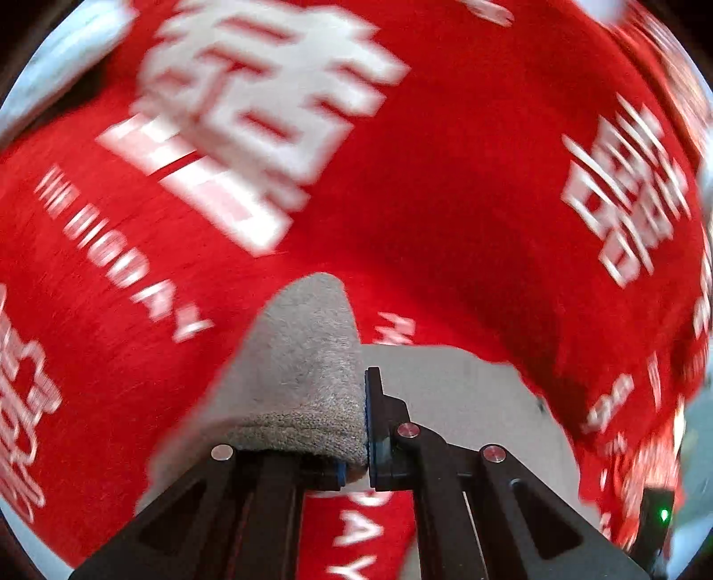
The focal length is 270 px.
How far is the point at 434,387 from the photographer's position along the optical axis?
291 mm

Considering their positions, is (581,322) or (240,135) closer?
(240,135)

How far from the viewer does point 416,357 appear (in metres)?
0.303

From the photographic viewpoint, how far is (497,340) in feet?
1.219

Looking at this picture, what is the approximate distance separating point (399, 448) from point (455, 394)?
10.15 inches

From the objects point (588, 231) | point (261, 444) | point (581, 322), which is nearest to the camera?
point (261, 444)

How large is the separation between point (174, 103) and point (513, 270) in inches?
19.54

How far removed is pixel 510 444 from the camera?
1.003 ft

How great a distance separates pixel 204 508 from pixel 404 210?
31.0 centimetres

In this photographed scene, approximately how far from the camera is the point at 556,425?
1.333ft

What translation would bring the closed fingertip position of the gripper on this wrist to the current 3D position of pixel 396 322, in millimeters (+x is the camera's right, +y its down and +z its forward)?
(47, -12, 203)

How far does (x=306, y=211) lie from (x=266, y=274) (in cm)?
8.8

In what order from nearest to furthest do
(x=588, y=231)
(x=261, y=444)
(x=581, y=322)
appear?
(x=261, y=444) < (x=588, y=231) < (x=581, y=322)

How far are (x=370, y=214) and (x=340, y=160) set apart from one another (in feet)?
0.239

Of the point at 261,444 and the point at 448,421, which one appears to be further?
the point at 448,421

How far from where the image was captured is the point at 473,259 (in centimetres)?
30.4

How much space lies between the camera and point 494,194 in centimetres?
26.0

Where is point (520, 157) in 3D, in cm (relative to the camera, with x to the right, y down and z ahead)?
(17.6, -16.0, 23.1)

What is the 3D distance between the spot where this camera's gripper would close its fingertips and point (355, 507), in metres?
0.139

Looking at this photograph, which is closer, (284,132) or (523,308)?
(284,132)

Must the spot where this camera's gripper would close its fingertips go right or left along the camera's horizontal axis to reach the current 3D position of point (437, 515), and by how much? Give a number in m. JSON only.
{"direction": "right", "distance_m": 0.017}

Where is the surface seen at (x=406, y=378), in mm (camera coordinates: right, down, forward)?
(50, 78, 281)

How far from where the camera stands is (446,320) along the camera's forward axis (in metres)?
0.362

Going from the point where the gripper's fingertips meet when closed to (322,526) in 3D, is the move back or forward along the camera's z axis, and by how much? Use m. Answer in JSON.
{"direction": "forward", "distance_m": 0.028}

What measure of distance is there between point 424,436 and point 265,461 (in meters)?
0.046

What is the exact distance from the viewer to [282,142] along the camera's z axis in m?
0.269

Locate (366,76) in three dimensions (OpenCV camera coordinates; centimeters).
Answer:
(0.8, -25.1, 22.8)
